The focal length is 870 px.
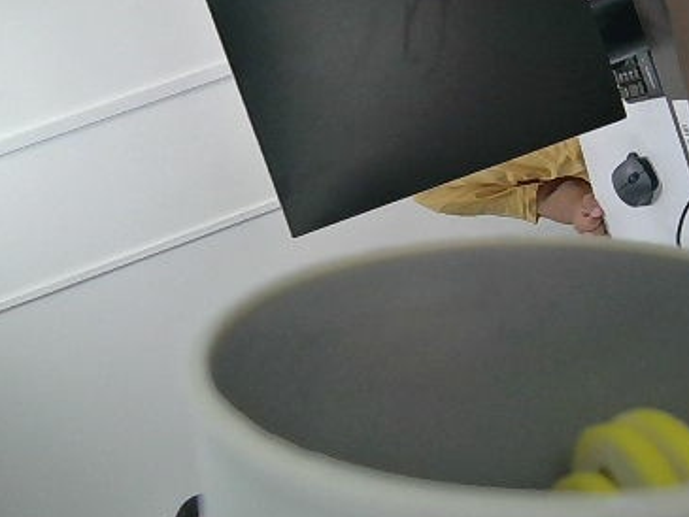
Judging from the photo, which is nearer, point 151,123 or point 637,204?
point 637,204

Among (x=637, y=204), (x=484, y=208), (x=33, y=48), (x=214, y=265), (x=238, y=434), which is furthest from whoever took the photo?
(x=214, y=265)

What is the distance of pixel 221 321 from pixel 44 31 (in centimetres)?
255.5

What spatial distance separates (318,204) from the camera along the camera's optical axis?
741 millimetres

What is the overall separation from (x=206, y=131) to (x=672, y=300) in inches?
99.60

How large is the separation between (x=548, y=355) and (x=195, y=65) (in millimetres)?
2496

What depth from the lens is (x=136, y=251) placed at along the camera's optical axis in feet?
8.86

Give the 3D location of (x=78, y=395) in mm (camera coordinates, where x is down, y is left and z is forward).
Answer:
(414, 807, 2836)

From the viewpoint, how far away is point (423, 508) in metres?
0.08

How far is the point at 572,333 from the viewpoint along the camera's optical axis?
144 millimetres

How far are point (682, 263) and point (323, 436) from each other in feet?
0.21

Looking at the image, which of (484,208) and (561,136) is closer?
(561,136)

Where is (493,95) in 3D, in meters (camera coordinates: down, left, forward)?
(-0.142, -0.129, 0.743)

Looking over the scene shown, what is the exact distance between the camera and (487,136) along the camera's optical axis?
0.74m

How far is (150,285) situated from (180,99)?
580 mm

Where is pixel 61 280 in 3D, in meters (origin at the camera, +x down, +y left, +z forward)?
(0.059, 0.828, 2.707)

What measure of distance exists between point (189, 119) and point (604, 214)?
148.1 cm

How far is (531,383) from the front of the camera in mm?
147

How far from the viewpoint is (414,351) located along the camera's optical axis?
5.73 inches

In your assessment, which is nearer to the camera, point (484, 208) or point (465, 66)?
point (465, 66)

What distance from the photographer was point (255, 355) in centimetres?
13.1

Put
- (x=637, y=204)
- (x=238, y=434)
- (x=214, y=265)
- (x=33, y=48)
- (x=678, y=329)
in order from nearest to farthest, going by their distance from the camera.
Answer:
(x=238, y=434), (x=678, y=329), (x=637, y=204), (x=33, y=48), (x=214, y=265)

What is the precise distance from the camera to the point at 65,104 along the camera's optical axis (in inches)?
99.97
